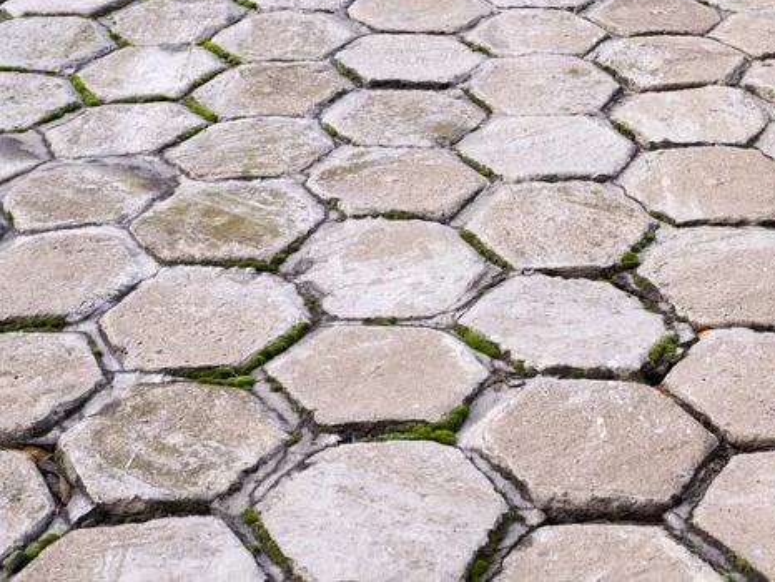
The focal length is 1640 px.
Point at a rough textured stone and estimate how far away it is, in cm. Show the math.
Position in the image: (599, 443)
Edges: (466, 433), (705, 456)
Apparent size = sqrt((705 - 466)^2 + (456 - 433)^2) = 240 px
True size ≈ 38.0 cm
Distance = focal length * true size / apparent size = 1640 * 38.0 / 240 = 259.7 cm
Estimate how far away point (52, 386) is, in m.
2.718
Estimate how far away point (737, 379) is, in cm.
272.3
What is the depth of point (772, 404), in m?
2.663
